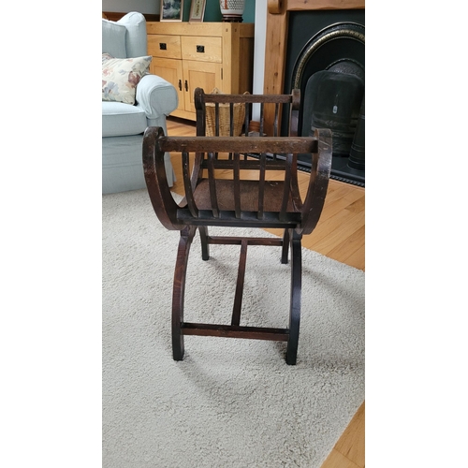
* **distance camera to the black fireplace insert:** 368 centimetres
* **depth to the light blue sofa:** 315 centimetres
* **pixel x=356, y=270/pixel x=296, y=242 farther from lens:** Pixel x=356, y=270
